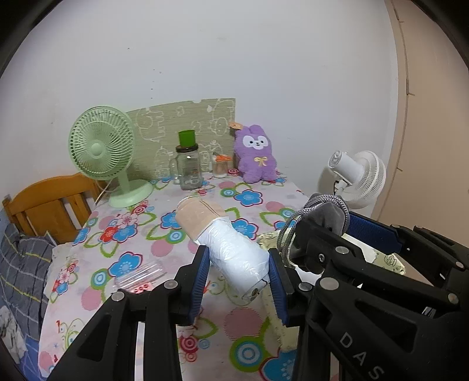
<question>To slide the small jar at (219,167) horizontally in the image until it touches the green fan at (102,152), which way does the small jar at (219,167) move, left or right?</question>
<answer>Left</answer>
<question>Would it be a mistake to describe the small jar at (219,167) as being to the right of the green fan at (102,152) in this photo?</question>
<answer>No</answer>
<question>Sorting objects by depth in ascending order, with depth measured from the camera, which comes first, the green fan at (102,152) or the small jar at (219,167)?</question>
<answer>The green fan</answer>
